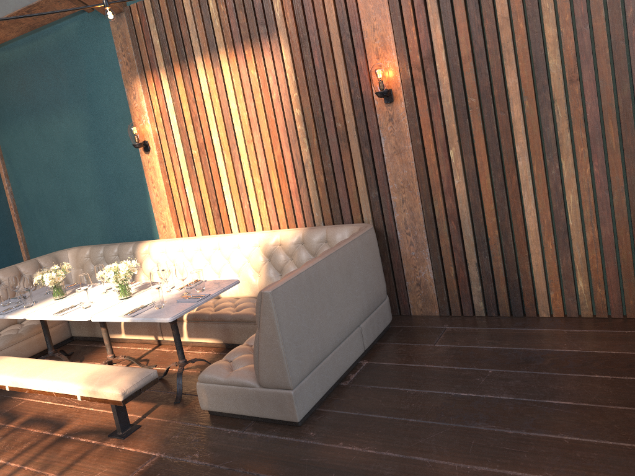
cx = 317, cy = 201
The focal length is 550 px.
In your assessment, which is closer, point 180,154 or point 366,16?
point 366,16

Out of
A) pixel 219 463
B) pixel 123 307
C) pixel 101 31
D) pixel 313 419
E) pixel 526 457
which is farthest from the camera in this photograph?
pixel 101 31

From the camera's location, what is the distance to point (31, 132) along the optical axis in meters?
6.72

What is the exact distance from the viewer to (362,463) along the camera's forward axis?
2791mm

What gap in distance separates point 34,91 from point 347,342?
505 cm

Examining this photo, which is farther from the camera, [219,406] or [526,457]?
[219,406]

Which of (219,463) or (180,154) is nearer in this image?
(219,463)

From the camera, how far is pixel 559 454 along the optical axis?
258 centimetres

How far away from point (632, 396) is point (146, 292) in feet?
11.1

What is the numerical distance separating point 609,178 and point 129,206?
15.6 ft

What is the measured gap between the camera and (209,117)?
5.25m

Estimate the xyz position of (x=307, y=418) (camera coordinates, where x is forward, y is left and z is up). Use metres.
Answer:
(3.32, 0.06, -1.32)

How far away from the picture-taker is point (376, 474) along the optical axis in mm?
2688

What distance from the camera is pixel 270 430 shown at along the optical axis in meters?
3.27

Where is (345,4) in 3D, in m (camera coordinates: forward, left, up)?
(4.39, -0.23, 1.58)

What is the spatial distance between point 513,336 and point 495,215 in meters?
0.88

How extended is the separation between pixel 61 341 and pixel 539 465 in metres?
4.76

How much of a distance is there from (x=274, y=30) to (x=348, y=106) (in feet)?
3.13

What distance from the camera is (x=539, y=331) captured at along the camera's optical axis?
390 centimetres

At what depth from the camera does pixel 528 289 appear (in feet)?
13.6

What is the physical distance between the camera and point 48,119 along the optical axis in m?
6.51

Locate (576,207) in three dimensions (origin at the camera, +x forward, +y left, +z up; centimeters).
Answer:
(385, -182, -5)

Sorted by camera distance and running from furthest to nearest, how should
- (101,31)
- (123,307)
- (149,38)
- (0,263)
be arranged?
1. (0,263)
2. (101,31)
3. (149,38)
4. (123,307)
